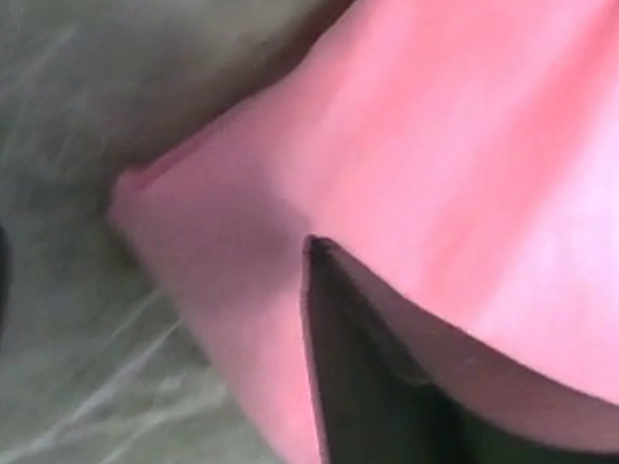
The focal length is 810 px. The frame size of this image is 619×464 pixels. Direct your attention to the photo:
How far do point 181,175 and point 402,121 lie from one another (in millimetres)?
48

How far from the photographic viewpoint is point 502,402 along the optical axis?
81 millimetres

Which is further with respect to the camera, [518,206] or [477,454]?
[518,206]

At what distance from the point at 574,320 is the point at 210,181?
0.443ft

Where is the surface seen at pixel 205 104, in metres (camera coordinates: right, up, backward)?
(-0.020, 0.024, -0.153)

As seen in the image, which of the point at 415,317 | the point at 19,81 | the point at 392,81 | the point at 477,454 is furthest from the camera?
the point at 392,81

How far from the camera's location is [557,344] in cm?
24.8

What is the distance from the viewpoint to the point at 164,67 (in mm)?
144

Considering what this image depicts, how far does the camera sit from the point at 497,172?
0.190 m

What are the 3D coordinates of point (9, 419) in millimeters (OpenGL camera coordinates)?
(-65, -41, -172)

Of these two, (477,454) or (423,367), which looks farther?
(423,367)

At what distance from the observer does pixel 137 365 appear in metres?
0.183

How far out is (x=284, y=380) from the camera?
194mm

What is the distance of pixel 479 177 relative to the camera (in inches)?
7.42

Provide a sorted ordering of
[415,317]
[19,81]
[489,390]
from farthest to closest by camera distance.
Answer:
[19,81] → [415,317] → [489,390]

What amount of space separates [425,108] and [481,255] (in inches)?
1.88

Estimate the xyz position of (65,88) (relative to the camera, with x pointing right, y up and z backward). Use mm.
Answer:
(-42, 25, -135)

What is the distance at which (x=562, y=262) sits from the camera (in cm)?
22.5

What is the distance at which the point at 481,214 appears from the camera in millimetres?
195

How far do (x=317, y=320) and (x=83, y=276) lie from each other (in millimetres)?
54

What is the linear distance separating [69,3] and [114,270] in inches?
2.32

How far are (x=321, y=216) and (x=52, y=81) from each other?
6.4 cm

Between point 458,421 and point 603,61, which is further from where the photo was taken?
point 603,61
